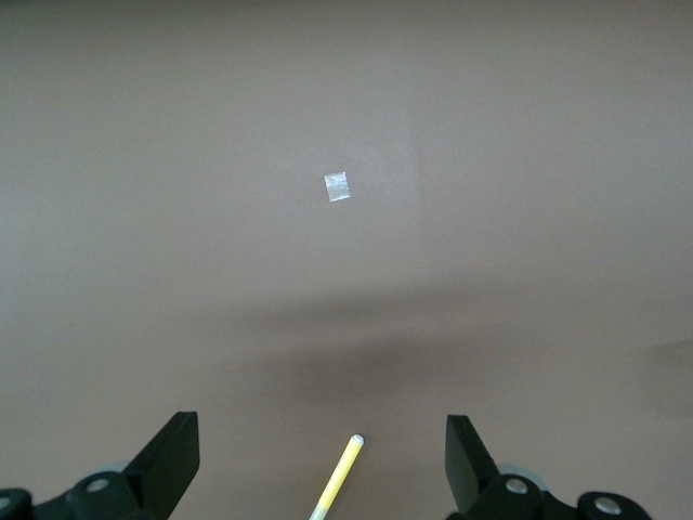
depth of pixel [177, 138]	18.7 inches.
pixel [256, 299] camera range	19.4 inches.
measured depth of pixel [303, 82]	18.4 inches.
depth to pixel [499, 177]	18.6 inches.
